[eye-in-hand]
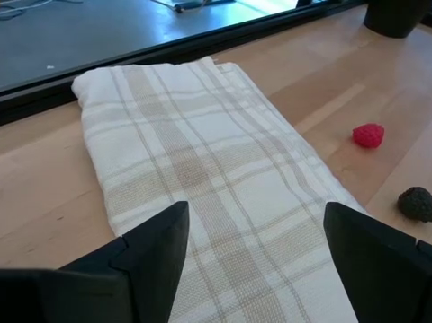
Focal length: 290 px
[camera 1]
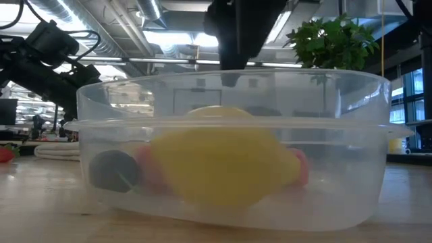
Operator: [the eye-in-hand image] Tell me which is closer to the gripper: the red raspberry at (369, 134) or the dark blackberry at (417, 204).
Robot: dark blackberry
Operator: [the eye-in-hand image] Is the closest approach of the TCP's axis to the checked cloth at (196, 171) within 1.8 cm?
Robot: No.
